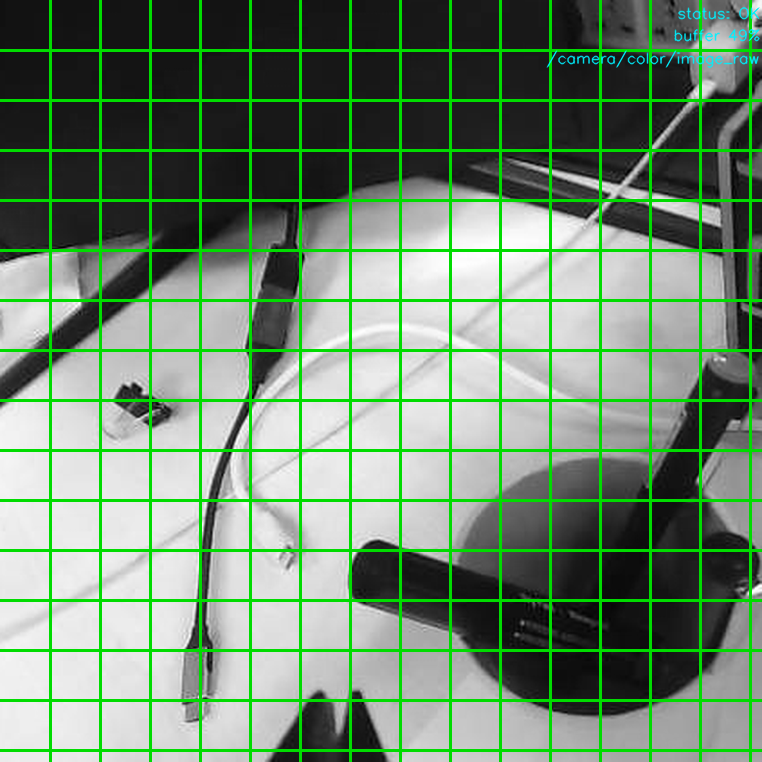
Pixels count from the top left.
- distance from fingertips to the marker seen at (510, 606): 11.5 cm.
